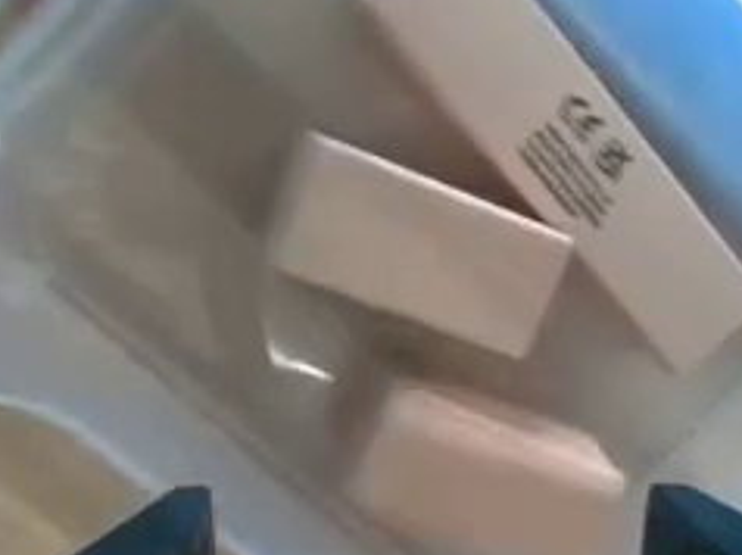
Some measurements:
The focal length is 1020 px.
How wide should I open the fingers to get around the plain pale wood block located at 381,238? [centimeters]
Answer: 2.9 cm.
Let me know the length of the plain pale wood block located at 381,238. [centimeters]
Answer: 6.3 cm.
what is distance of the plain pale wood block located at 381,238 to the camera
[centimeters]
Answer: 21.4 cm.
